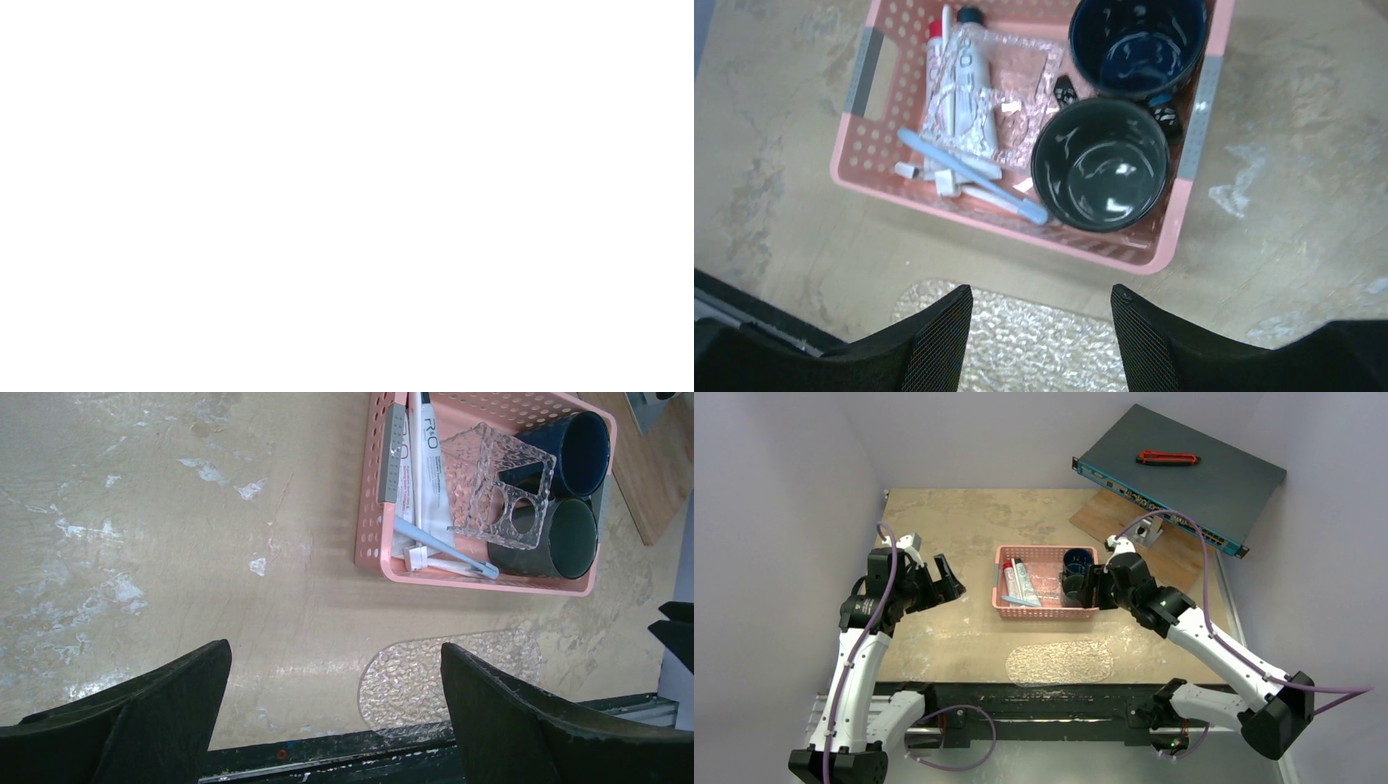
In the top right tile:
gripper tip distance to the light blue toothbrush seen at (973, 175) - 20.2 centimeters
